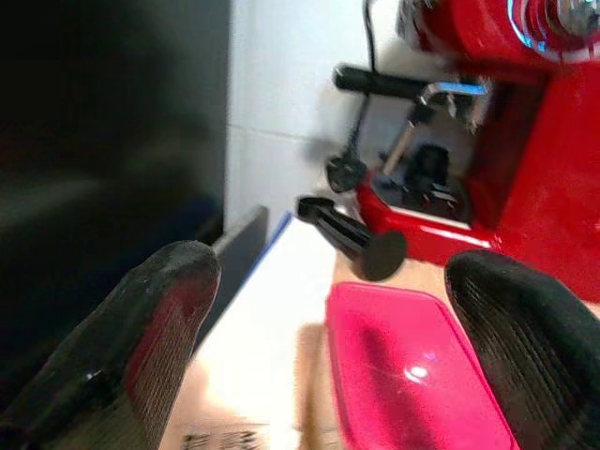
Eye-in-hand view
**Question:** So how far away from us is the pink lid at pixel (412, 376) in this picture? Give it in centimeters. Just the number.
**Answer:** 15.1

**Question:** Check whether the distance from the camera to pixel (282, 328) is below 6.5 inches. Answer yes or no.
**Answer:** no

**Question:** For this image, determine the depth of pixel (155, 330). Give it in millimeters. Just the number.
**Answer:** 64

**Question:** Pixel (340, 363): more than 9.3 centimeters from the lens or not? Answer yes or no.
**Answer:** yes

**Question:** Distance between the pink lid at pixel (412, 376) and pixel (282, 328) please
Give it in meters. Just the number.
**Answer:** 0.120

